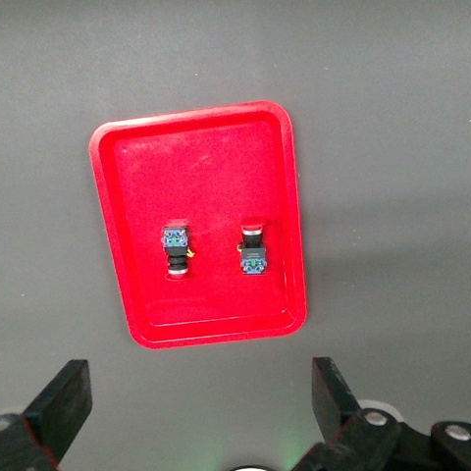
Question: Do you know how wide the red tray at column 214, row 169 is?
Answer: 26.8 cm

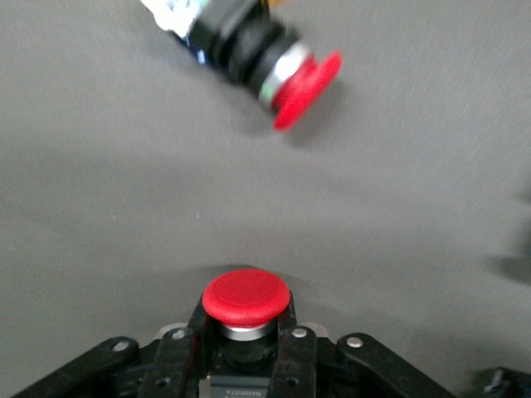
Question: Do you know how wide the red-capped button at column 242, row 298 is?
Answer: 3.7 cm

